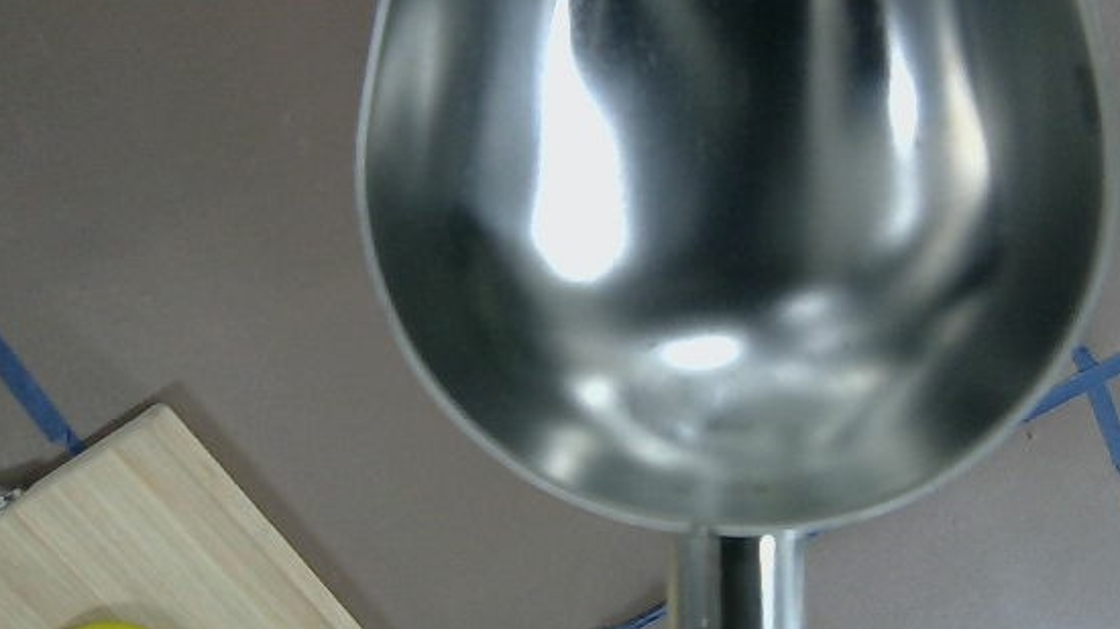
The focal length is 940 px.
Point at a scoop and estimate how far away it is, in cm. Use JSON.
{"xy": [734, 161], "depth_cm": 15.6}
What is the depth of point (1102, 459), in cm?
44.8
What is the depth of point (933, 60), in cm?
16.0
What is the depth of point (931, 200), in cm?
15.6
